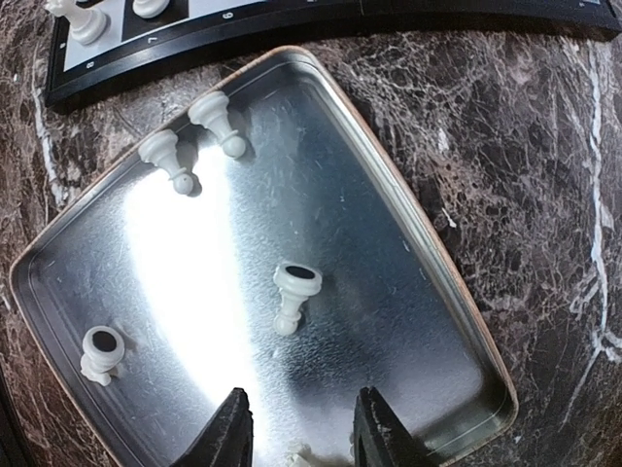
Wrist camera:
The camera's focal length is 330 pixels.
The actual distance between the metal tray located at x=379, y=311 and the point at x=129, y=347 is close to 10 cm.
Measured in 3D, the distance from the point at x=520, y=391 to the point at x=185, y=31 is 20 cm.
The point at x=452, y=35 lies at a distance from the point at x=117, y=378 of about 21 cm.
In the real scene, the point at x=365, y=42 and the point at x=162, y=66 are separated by 8 cm, point to point.
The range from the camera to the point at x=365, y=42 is 12 cm.
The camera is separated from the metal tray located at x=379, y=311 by 12 cm.
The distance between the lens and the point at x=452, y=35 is 11 cm.
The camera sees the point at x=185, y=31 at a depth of 11 cm.
